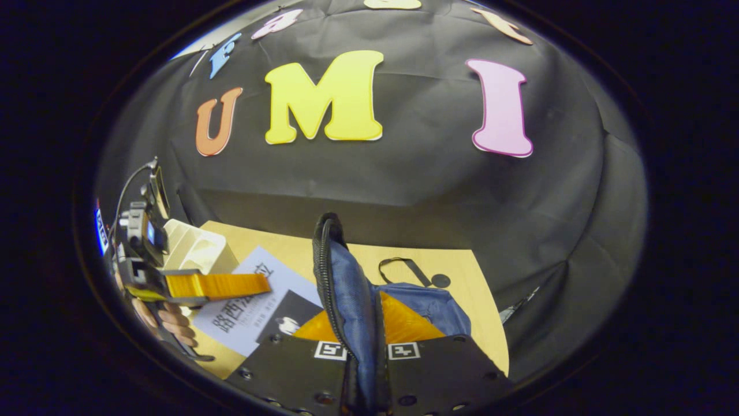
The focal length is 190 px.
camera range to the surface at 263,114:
42.0 centimetres
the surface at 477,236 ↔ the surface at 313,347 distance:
58.5 centimetres
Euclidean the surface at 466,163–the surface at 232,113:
75.9 centimetres
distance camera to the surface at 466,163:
38.9 centimetres
